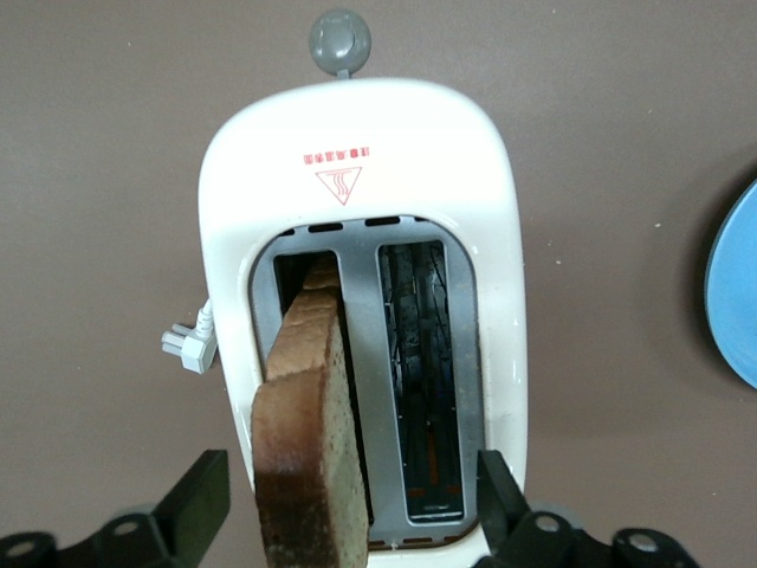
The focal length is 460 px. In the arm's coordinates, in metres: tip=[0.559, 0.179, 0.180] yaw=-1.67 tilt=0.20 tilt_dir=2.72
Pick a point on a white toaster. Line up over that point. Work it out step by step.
White toaster: at (355, 130)
Where the gripper would land: (353, 462)
Offset right in the image ≈ 0.002 m
Offset up in the image ≈ 0.115 m
Image right, in the arm's axes = (cos(yaw), sin(yaw)) = (cos(-1.67), sin(-1.67)) = (-0.099, -0.995)
Image up, in the arm's axes = (-sin(yaw), cos(yaw)) = (0.995, -0.099)
Move = offset right * image right + offset up * image up = 0.002 * (-0.099, -0.995) + 0.115 * (0.995, -0.099) = (0.114, -0.013) m
Goal = tip + move = (0.559, 0.179) + (0.114, -0.013) = (0.673, 0.166) m
Distance to move = sqrt(0.114^2 + (-0.013)^2) = 0.115 m
Lined up to begin with (within 0.02 m)? 0.115 >= 0.02, so no
